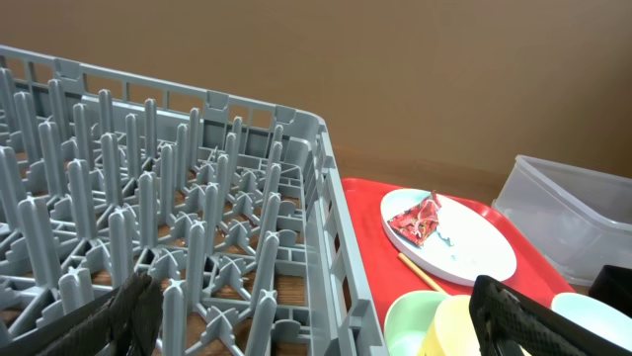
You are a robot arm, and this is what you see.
Question: Depth of the surface at column 426, row 196 from the viewer? In inches, please. No need to be exact.
Answer: 20

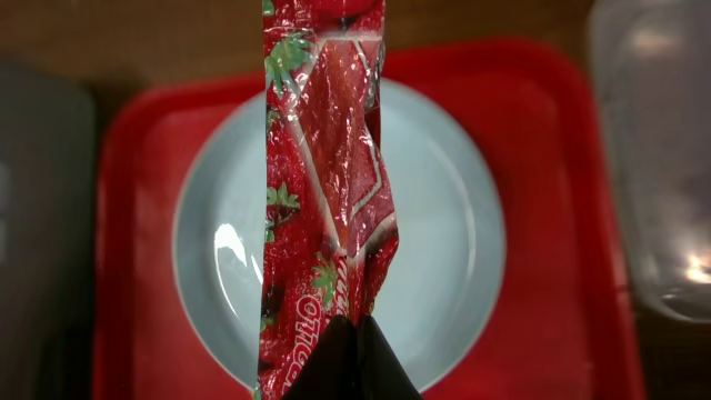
Question: Depth of the surface at column 679, row 96 from the viewer? In inches, please. No need to be exact.
Answer: 8

